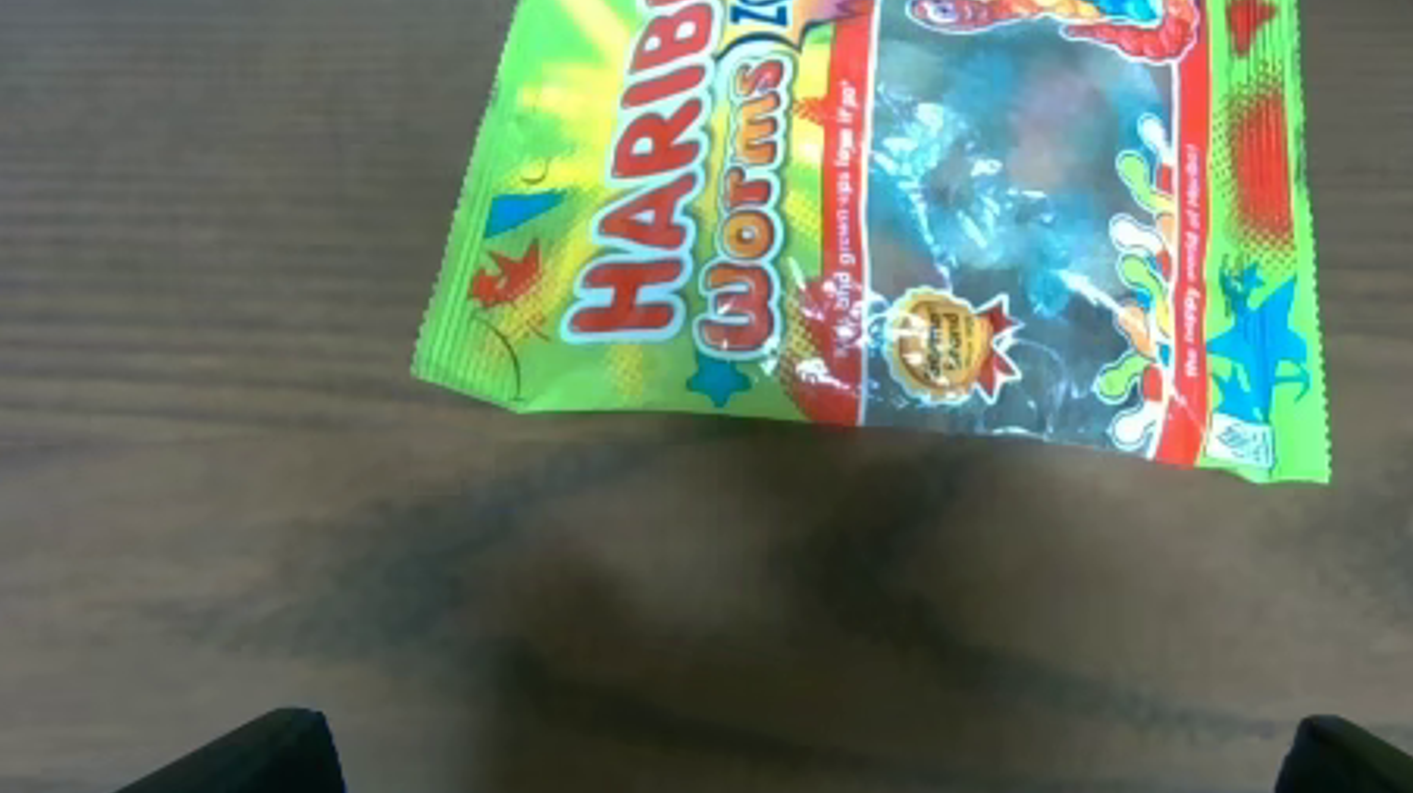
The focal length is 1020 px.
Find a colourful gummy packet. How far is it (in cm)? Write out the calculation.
Position in the image: (888, 186)
Opposite edges: (468, 174), (1305, 190)
Apparent size = √((1305 − 468)² + (190 − 174)²) = 837 px
True size ≈ 18.1 cm
Depth = focal length × true size ÷ apparent size = 1020 × 18.1 ÷ 837 = 22.1 cm
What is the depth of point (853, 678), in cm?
19.5
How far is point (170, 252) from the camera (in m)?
0.224
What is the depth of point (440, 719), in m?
0.189
